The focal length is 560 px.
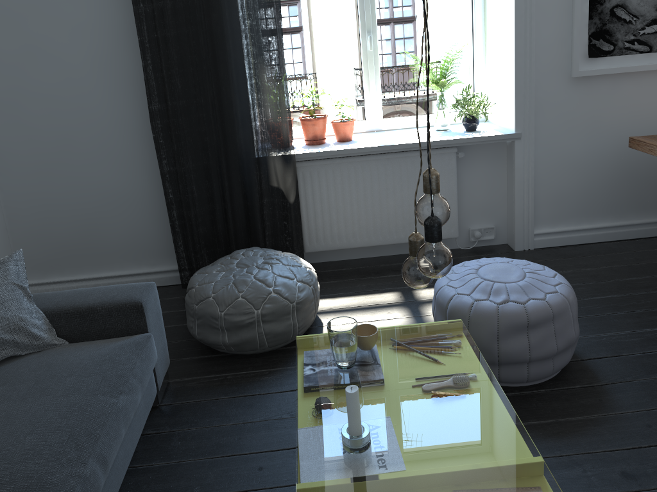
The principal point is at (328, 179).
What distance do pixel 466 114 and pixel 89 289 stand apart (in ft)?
7.93

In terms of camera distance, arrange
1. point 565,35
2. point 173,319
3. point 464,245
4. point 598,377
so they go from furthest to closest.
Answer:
point 464,245 → point 565,35 → point 173,319 → point 598,377

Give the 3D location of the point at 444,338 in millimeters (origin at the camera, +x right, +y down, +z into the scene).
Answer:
(2067, 2841, 10027)

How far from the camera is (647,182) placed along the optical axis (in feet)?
11.7

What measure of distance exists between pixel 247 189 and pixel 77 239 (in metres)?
1.13

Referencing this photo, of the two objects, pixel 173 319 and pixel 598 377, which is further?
pixel 173 319

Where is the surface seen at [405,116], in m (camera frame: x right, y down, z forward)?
(0.53, -0.43, 3.88)

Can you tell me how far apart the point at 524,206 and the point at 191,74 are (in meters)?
2.17

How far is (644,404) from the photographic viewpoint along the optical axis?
211cm

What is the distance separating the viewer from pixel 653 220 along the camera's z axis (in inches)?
142

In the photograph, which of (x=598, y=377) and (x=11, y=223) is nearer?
(x=598, y=377)

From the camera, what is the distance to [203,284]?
2729 millimetres

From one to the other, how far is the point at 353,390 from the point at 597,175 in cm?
273

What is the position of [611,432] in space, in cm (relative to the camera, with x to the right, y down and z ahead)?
(100, 89, 199)

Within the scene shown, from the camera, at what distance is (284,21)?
3689 mm

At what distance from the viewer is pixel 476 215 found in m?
3.69

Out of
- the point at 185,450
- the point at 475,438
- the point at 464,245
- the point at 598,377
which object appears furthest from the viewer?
the point at 475,438

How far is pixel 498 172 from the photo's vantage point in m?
3.62

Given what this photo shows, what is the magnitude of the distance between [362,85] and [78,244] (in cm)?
208

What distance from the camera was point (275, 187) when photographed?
333 centimetres

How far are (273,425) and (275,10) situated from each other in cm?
206

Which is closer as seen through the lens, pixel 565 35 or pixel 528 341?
pixel 528 341

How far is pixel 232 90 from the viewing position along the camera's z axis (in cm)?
317
